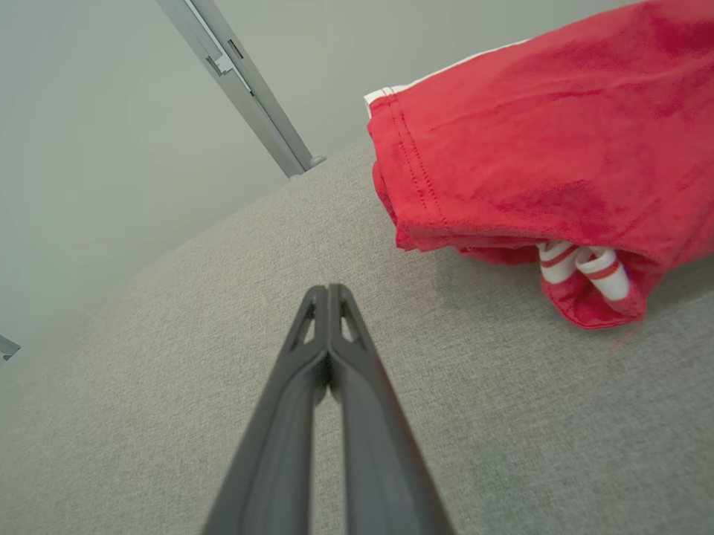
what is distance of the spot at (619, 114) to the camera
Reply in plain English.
Relative to the camera, the spot at (619, 114) sits at a depth of 15 cm.
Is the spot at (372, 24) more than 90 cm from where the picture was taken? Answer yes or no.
no
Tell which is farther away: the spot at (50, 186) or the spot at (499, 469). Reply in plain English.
Comparing the spot at (499, 469) and the spot at (50, 186), the more distant object is the spot at (50, 186).
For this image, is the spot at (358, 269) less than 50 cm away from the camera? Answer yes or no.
yes
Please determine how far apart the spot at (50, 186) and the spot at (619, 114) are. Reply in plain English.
Straight-line distance, the spot at (50, 186) to the spot at (619, 114): 87 cm.
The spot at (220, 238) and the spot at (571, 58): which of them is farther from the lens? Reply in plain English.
Out of the spot at (220, 238) and the spot at (571, 58), the one further from the camera is the spot at (220, 238).
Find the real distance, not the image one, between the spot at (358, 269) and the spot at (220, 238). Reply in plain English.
The distance separating the spot at (358, 269) and the spot at (220, 238) is roughly 20 cm.
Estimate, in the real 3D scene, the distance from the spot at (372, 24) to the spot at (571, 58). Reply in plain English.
distance from the spot at (372, 24) to the spot at (571, 58) is roughly 54 cm
